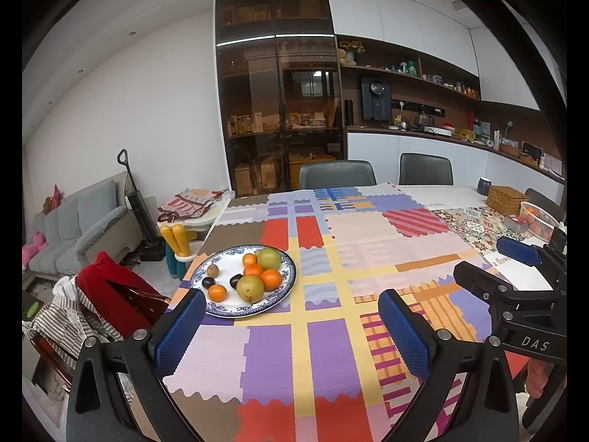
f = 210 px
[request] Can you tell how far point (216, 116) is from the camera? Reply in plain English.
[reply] Point (216, 116) is at a depth of 1480 mm.
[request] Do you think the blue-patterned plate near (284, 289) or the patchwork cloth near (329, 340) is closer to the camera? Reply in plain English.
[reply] Of the patchwork cloth near (329, 340) and the blue-patterned plate near (284, 289), the one nearer the lens is the patchwork cloth.
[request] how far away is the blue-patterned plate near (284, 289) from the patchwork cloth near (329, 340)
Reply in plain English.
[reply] Measured in 3D, the distance from the patchwork cloth near (329, 340) to the blue-patterned plate near (284, 289) is 123 mm.
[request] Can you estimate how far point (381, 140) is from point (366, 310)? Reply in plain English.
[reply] Between point (366, 310) and point (381, 140), the distance is 1296 mm.
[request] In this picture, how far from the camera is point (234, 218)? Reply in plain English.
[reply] The picture puts point (234, 218) at a depth of 686 mm.
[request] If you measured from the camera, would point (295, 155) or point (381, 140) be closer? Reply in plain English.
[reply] Of point (295, 155) and point (381, 140), the shallower in depth is point (381, 140).
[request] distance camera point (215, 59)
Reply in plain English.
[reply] Seen from the camera, point (215, 59) lies at a depth of 985 mm.
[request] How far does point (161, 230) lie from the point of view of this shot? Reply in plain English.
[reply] The range from the camera to point (161, 230) is 1229 mm.
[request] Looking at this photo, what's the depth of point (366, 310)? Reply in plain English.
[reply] Relative to the camera, point (366, 310) sits at a depth of 317 mm.
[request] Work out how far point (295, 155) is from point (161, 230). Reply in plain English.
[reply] Point (295, 155) and point (161, 230) are 1147 mm apart.
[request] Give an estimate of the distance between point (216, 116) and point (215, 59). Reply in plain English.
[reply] Straight-line distance, point (216, 116) to point (215, 59): 547 mm.
